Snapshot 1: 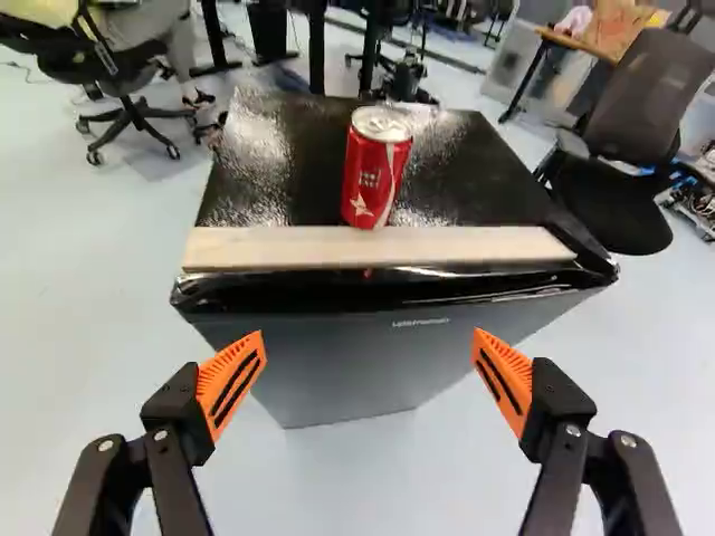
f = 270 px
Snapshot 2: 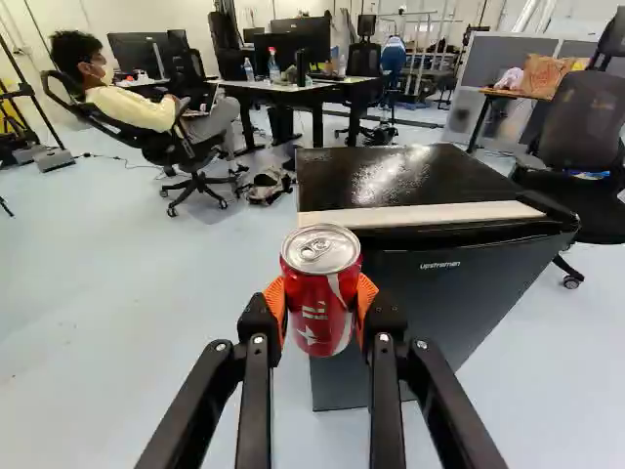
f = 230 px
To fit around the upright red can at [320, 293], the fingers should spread 5.0 cm.
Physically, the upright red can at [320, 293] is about 11.2 cm in length.
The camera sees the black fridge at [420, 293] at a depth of 44.2 cm.
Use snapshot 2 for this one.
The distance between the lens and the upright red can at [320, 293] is 15.6 cm.
